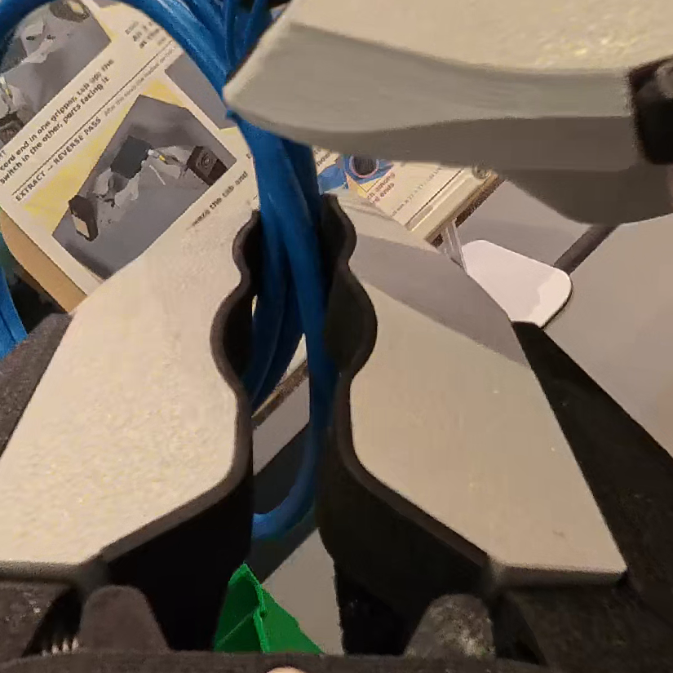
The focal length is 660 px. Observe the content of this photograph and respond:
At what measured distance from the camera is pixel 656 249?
489 millimetres

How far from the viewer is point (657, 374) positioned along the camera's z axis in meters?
0.43

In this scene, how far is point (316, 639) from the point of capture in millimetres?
473

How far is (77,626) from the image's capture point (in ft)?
0.21

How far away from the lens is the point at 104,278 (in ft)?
1.43

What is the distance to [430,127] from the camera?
7.1cm

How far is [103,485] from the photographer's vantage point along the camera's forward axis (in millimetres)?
72

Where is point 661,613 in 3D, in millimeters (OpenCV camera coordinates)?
(29, 24, 66)

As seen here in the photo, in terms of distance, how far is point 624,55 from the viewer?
0.06 meters

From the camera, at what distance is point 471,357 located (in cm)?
9.1
